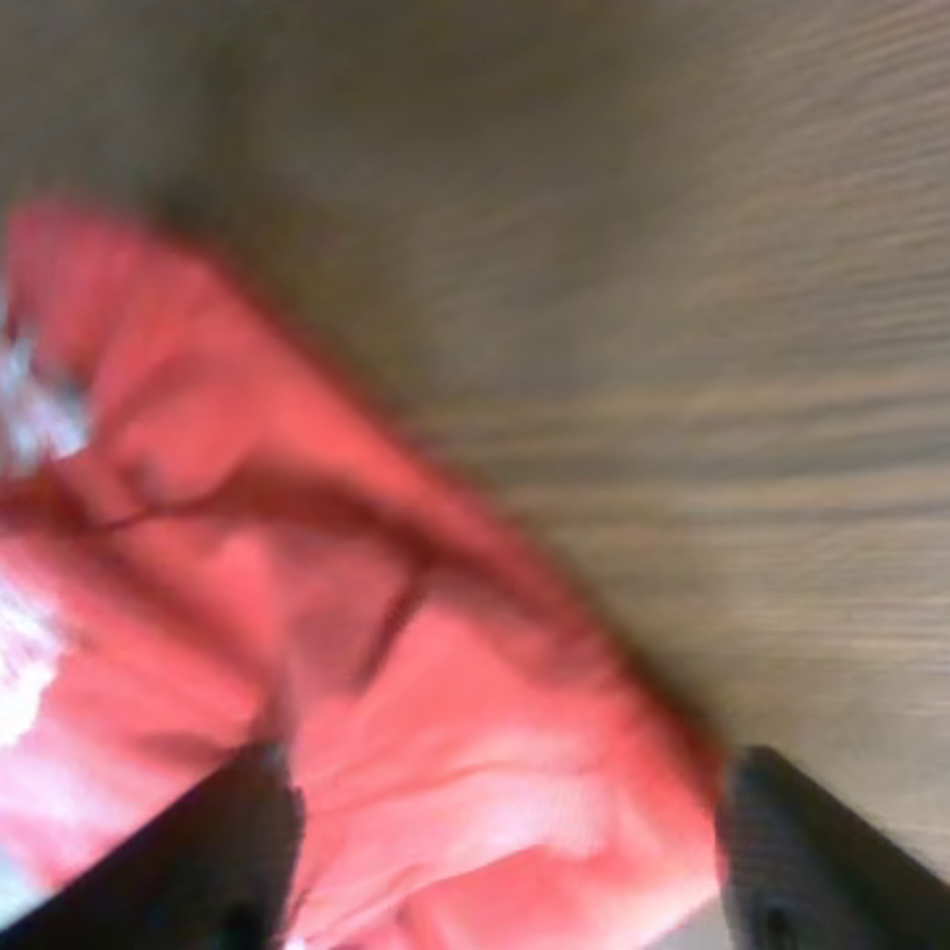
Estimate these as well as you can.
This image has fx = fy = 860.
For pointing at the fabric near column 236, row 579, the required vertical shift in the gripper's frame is down.
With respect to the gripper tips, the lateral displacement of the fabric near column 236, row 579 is 64 mm to the left.
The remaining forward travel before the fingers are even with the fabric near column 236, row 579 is 99 mm.
